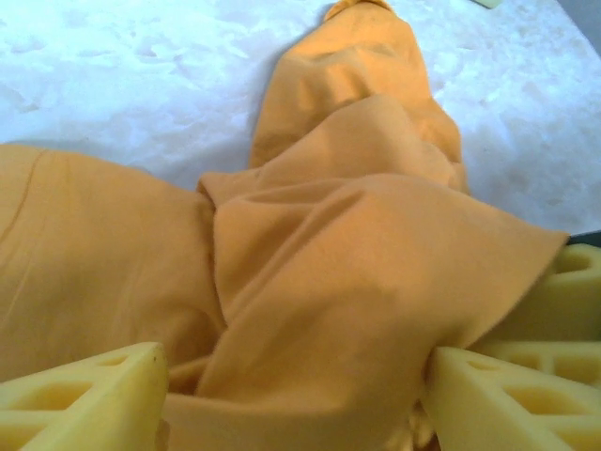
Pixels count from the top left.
the point at (43, 389) z distance from camera (millimeters) = 71
depth at the point at (133, 88) (millimeters) = 251
the point at (182, 70) camera depth (millimeters) = 268
nearer item, the point at (179, 17) vs the point at (72, 134) = point at (72, 134)
